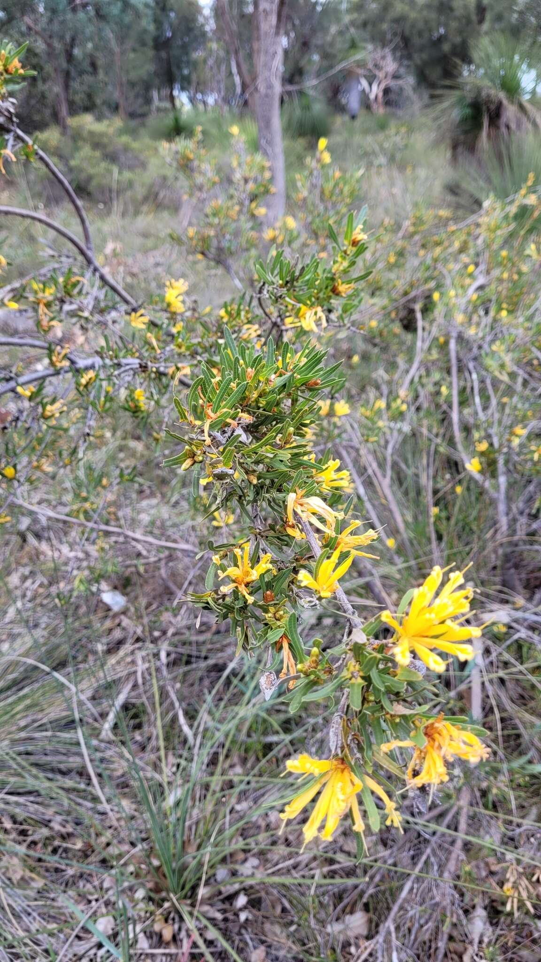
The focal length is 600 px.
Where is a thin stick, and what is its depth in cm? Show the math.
Location: (106, 528)
Edges: (13, 501), (197, 551)
Size in the image = √((197 - 13)² + (551 - 501)²) = 191 px
Actual size ≈ 20.9 cm
Depth = focal length × actual size / size in the image = 600 × 20.9 / 191 = 65.7 cm
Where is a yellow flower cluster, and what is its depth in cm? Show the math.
Location: (434, 623)
Edges: (405, 665), (463, 573)
Size in the image = √((463 - 405)² + (665 - 573)²) = 109 px
Actual size ≈ 4.8 cm
Depth = focal length × actual size / size in the image = 600 × 4.8 / 109 = 26.4 cm
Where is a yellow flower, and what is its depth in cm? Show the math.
Location: (332, 795)
Edges: (288, 771), (398, 814)
Size in the image = √((398 - 288)² + (814 - 771)²) = 118 px
Actual size ≈ 5.6 cm
Depth = focal length × actual size / size in the image = 600 × 5.6 / 118 = 28.5 cm
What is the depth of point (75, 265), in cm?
59.3
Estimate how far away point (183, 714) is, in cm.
73.9
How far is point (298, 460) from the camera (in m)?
0.329
